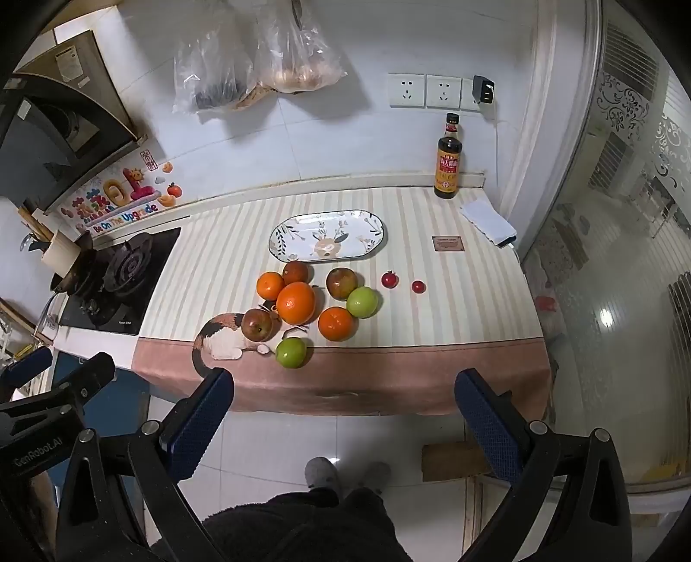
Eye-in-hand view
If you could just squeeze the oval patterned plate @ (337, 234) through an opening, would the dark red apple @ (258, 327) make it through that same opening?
yes

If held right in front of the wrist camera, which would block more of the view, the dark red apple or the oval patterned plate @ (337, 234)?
the oval patterned plate

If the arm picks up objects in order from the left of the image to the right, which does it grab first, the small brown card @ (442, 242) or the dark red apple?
the dark red apple

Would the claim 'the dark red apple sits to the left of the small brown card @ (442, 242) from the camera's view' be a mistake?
no

